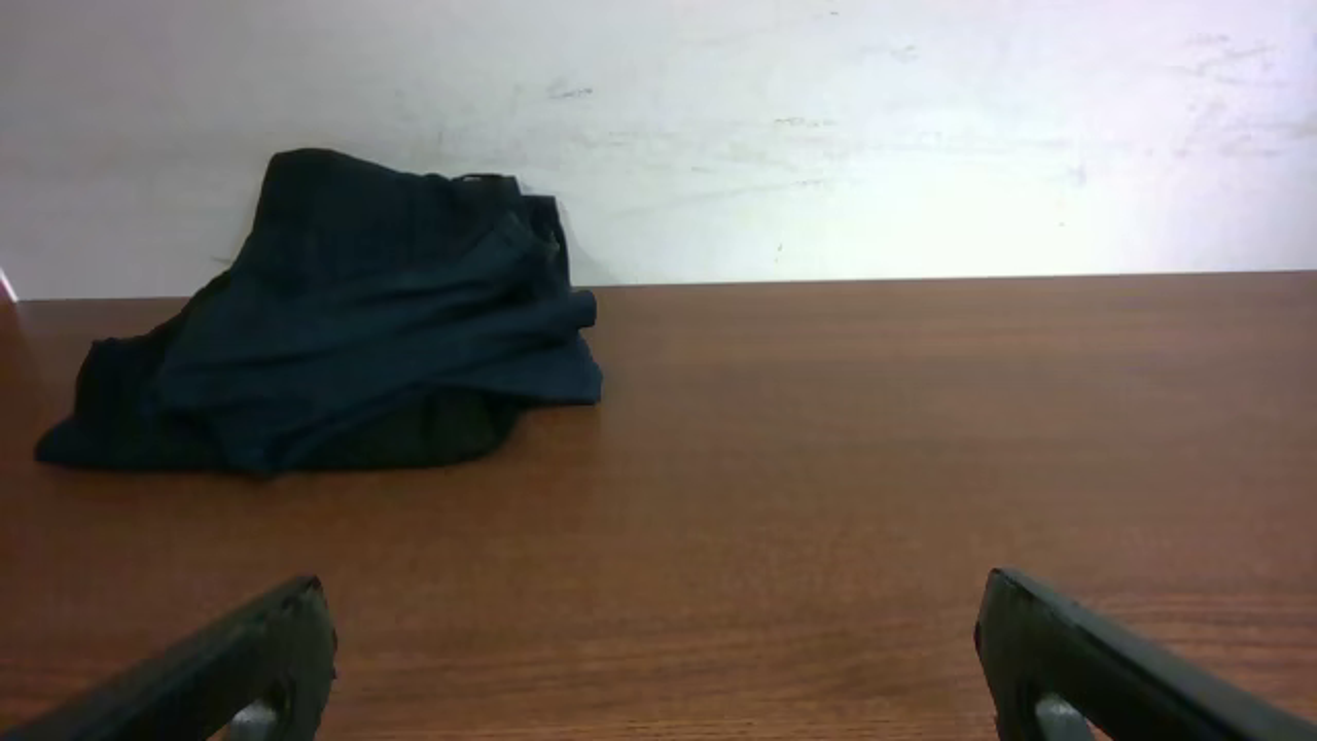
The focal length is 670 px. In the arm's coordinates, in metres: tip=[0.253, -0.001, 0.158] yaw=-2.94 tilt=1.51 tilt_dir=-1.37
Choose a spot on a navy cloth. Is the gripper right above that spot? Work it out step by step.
Navy cloth: at (392, 307)
Spot straight below the gripper: below the image
Gap right in the image ~ -0.167 m
Gap up in the image ~ 0.312 m
Image right, in the arm's axes = (cos(yaw), sin(yaw)) = (cos(-2.94), sin(-2.94)) = (-0.980, -0.200)
Image up, in the arm's axes = (-sin(yaw), cos(yaw)) = (0.200, -0.980)
Move = gap right * image right + gap up * image up = -0.167 * (-0.980, -0.200) + 0.312 * (0.200, -0.980) = (0.226, -0.272) m
Target = tip + move = (0.253, -0.001) + (0.226, -0.272) = (0.479, -0.273) m
Distance to move = sqrt(0.226**2 + (-0.272)**2) = 0.354 m
Lined up (within 0.02 m)? 0.354 >= 0.02, so no
